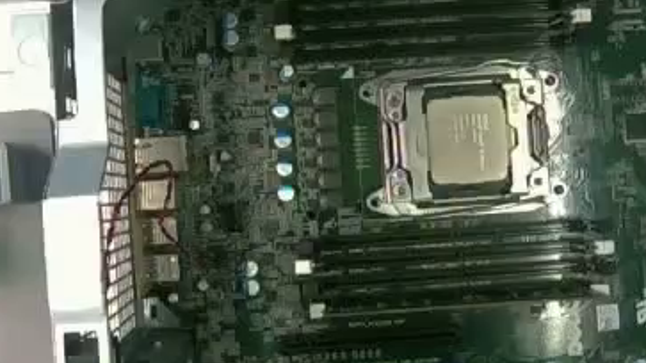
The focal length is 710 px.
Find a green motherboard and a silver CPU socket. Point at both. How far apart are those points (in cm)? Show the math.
Green motherboard: at (444, 210), depth ≈ 35.6 cm
Silver CPU socket: at (467, 134), depth ≈ 35.3 cm
Difference across the image ≈ 4.0 cm
Depth difference = 35.6 - 35.3 = 0.3 cm
Distance = √(difference across the image² + depth difference²) = √(4.0² + 0.3²) = 4.0 cm
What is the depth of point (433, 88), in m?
0.355
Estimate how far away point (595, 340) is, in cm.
35.8
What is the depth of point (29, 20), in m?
0.222
